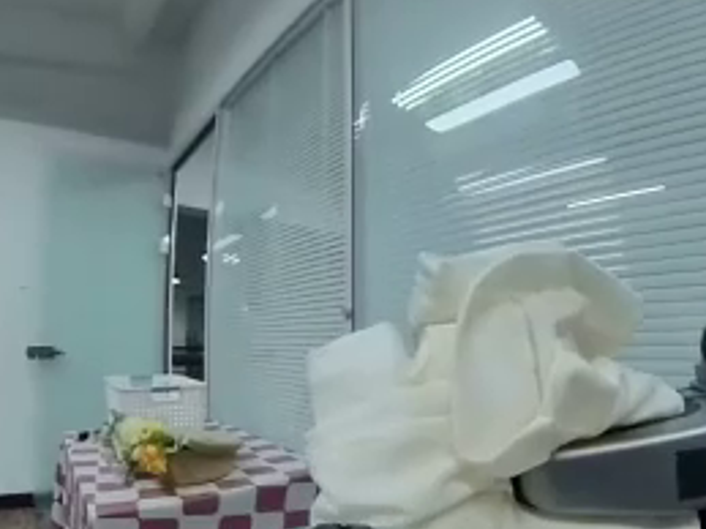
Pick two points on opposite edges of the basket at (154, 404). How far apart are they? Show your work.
Actual size: about 27.2 cm
Opposite edges: (107, 403), (205, 403)
Size in pixels = 205 - 107 = 98 px
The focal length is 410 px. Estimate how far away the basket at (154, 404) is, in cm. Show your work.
Distance from the camera = focal length * actual size / size in pixels = 410 * 27.2 / 98 = 113.8 cm
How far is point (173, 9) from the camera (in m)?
2.46
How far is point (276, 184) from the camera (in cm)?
152.2
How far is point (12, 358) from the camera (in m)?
2.14
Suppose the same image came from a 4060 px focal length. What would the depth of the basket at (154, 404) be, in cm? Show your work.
Distance from the camera = focal length * actual size / size in pixels = 4060 * 27.2 / 98 = 1126.9 cm
